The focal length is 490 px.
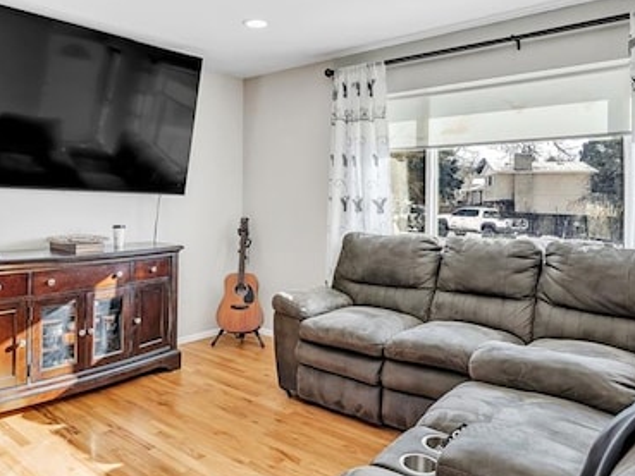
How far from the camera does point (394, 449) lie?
1630mm

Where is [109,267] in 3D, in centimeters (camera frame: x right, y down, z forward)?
(-138, 19, 312)

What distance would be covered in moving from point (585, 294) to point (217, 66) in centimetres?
329

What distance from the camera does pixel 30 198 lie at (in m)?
3.16

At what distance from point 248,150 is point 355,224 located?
149cm

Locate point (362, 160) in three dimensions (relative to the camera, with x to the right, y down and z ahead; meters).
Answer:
(0.33, -0.60, 3.71)

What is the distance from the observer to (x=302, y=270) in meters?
4.27

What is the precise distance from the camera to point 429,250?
3217 mm

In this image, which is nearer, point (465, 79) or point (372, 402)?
point (372, 402)

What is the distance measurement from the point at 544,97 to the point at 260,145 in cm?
243

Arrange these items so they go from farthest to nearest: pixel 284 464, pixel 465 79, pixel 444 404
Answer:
pixel 465 79
pixel 284 464
pixel 444 404

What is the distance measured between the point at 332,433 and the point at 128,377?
1.49m

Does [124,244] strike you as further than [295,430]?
Yes

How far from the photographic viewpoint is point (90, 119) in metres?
3.12

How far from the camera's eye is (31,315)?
2762 millimetres

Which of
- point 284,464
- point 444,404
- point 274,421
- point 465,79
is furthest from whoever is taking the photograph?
point 465,79

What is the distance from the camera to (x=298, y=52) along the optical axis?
3803mm

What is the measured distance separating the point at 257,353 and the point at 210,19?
2.57 m

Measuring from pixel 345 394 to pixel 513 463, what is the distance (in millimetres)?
1635

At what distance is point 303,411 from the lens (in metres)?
2.97

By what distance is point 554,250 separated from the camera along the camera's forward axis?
283 centimetres

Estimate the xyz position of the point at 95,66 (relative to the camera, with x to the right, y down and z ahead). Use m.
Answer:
(-1.47, -1.14, 3.05)
